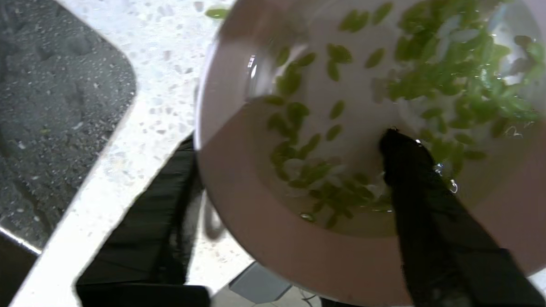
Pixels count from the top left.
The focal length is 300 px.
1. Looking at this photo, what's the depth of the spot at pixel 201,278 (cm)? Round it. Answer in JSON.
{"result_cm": 17}
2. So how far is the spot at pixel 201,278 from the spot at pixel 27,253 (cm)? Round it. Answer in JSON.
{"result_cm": 49}
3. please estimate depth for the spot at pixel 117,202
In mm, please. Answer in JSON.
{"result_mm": 154}
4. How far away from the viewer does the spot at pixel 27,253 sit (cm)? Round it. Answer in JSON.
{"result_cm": 48}
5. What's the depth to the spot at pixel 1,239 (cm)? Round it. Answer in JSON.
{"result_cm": 47}
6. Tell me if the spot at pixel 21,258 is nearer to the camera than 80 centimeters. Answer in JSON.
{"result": true}
